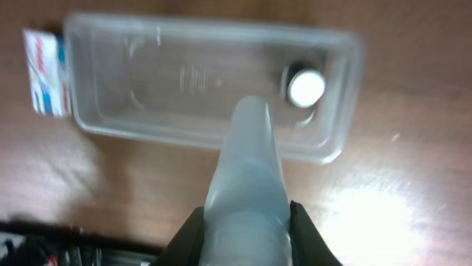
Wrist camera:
In this photo, the way the container at (166, 71) must go, left or right, to reach the white squeeze bottle at (246, 216) is right.
Measured against the white cap at (307, 83), the container at (166, 71) falls to the left in the image.
Pushing the container at (166, 71) to the white cap at (307, 83) moves it, in depth from the camera, closer
